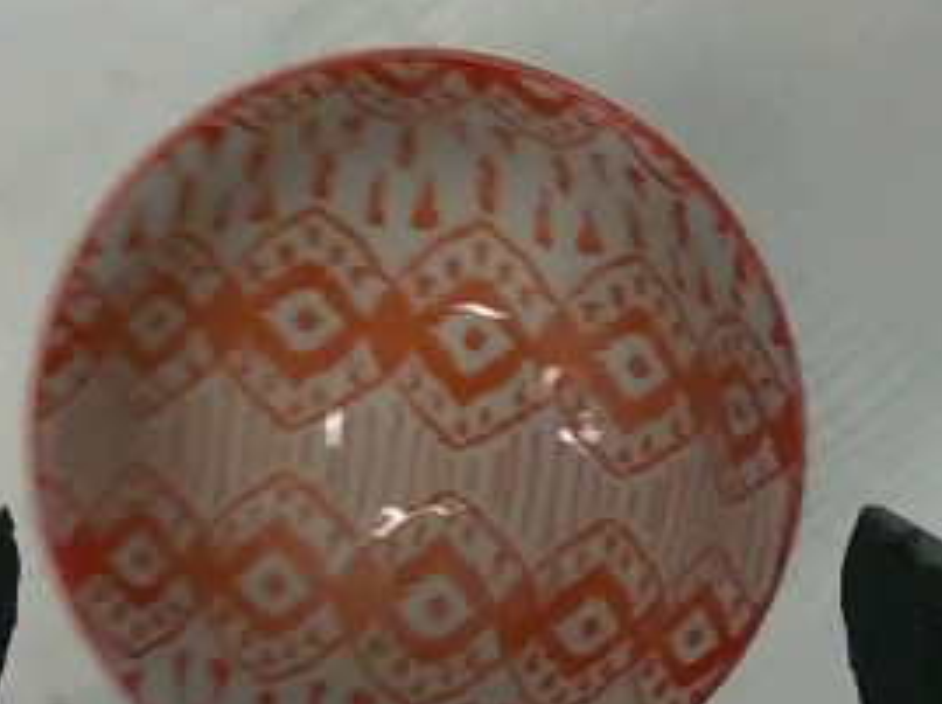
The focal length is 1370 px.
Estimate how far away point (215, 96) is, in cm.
25.7
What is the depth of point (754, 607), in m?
0.209
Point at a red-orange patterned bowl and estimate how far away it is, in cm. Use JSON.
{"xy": [414, 432], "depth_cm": 24.5}
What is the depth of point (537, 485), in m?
0.245
